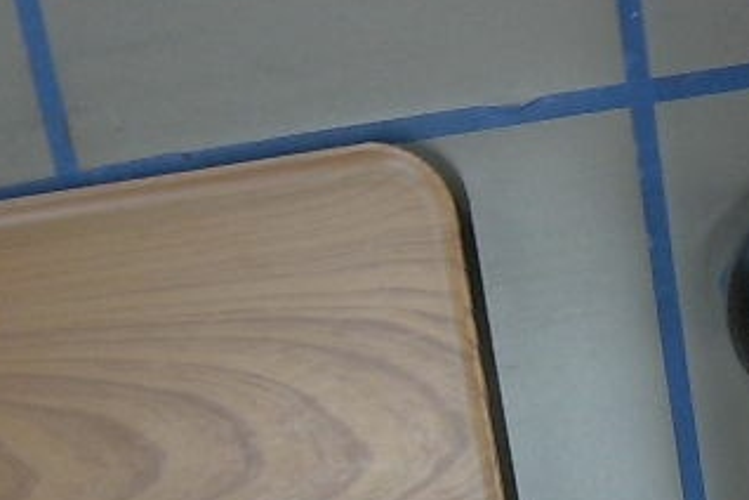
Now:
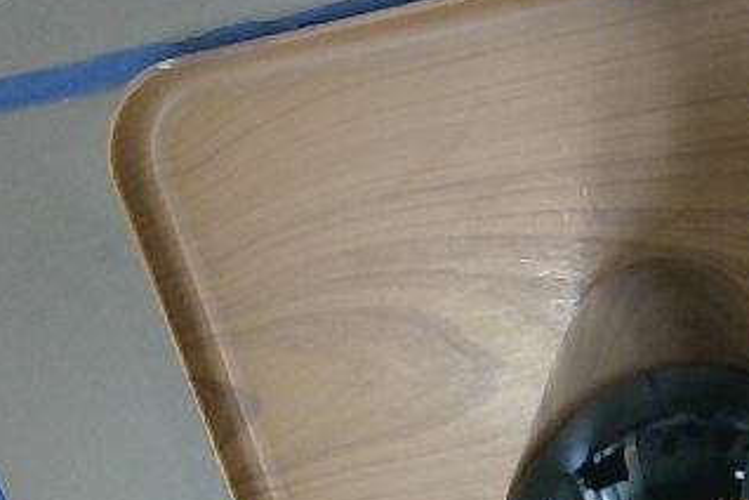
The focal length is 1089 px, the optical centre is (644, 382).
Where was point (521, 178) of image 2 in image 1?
[53, 329]
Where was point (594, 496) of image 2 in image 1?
out of view
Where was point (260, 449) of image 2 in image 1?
out of view
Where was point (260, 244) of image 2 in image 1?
out of view
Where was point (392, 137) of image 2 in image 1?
out of view
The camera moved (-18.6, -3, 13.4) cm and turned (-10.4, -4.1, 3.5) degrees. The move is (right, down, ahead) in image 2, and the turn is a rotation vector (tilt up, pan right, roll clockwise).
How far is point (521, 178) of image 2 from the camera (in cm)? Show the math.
In image 1: (53, 329)
Lens distortion: small
Without the rotation = (53, 329) rotated by (10.4, 4.1, -3.5) degrees = (131, 166)
Parallax in x = 131 − 521 = -390 px
Pixels from centre = 131 − 644 = -513 px
Depth = (focal length × move right − pixels from centre × move ahead) / parallax = (1089 × (-18.6) − (-513) × 13.4) / (-390) = (-20255.4 − (-6874.2)) / (-390) = -13381.2 / (-390) = 34.3 cm
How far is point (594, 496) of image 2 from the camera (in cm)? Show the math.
In image 1: out of view, so can't triangulate
Depth ≈ 18.2 cm
